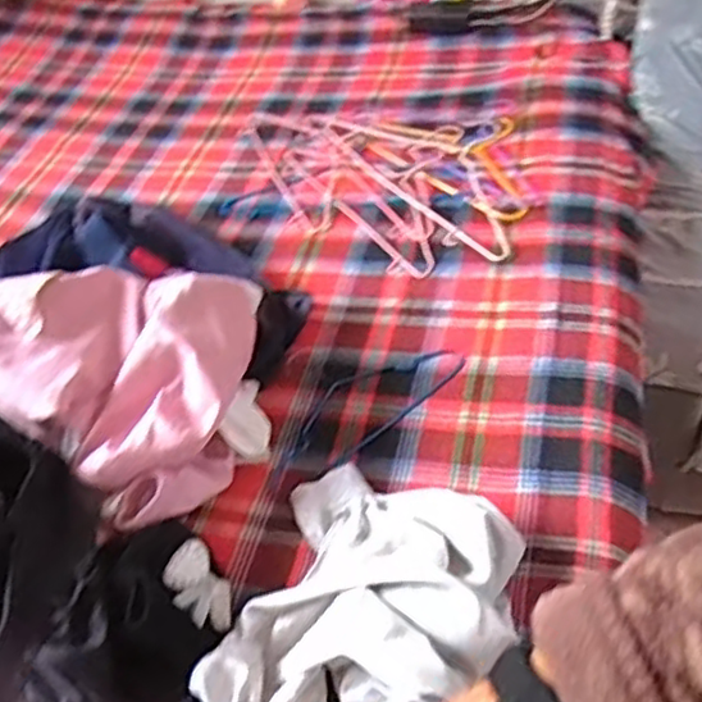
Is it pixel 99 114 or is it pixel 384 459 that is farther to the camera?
pixel 99 114

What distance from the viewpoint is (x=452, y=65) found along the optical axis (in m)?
1.42

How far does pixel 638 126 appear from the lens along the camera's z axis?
1.27m

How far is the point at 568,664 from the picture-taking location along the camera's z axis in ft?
1.14

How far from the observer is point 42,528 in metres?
0.79

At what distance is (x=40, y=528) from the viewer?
2.567 ft

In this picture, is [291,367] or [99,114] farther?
[99,114]

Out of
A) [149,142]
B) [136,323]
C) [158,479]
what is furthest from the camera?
[149,142]

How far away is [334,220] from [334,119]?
239mm

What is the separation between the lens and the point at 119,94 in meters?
1.53

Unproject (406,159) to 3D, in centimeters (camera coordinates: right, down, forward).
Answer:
(8.9, -30.7, 125.5)

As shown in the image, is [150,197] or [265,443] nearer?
[265,443]

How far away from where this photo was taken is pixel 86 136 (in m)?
1.42

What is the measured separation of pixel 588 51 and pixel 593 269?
0.56m

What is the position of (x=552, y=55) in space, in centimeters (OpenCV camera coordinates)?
(36.2, -52.9, 138.6)

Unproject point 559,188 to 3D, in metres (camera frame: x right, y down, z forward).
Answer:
(0.308, -0.240, 1.158)

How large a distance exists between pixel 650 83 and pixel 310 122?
570mm

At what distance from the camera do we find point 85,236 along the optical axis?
1.10 m

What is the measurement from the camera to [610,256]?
1.06m

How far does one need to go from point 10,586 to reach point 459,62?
1131mm

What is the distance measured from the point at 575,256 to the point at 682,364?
0.22 metres

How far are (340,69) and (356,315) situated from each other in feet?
2.11

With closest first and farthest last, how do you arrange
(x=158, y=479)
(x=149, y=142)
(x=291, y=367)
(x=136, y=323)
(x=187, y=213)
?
(x=158, y=479), (x=136, y=323), (x=291, y=367), (x=187, y=213), (x=149, y=142)
